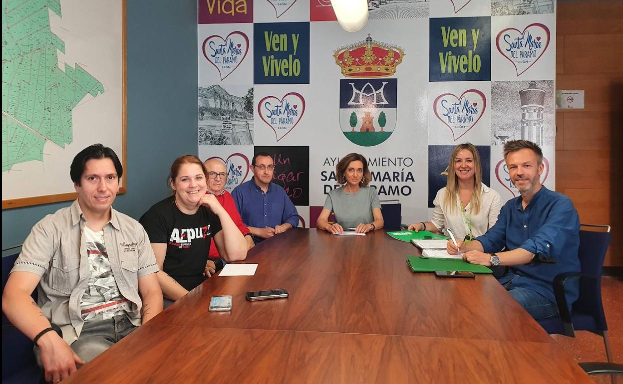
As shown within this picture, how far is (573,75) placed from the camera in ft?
16.7

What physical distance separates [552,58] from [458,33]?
3.10ft

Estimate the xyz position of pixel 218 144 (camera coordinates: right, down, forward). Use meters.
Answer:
(-1.01, -0.51, 4.79)

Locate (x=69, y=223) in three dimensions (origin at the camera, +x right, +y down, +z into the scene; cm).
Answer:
(-97, 12, 177)

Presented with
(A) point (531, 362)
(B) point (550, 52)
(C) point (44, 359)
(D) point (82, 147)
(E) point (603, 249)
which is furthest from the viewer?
(B) point (550, 52)

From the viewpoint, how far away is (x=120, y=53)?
3098 mm

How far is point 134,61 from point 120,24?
0.30m

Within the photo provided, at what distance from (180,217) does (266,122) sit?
256 cm

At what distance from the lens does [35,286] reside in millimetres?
1645

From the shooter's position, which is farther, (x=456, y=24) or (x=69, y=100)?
(x=456, y=24)

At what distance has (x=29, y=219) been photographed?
7.61 ft

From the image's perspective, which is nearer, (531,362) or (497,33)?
(531,362)

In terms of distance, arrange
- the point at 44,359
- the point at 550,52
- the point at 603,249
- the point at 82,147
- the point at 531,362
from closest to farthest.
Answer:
the point at 531,362 → the point at 44,359 → the point at 603,249 → the point at 82,147 → the point at 550,52

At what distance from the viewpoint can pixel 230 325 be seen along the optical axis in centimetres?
133

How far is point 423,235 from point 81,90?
2.38 metres

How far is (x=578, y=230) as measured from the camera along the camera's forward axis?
2316 mm

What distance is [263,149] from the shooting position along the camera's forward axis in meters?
4.75

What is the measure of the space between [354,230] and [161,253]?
5.26 feet

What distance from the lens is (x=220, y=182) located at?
11.2ft

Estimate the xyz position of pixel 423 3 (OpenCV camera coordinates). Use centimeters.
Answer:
(114, -191, 450)

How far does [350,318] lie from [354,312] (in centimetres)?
6

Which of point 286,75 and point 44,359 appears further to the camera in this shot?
point 286,75

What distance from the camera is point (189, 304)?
1.54m
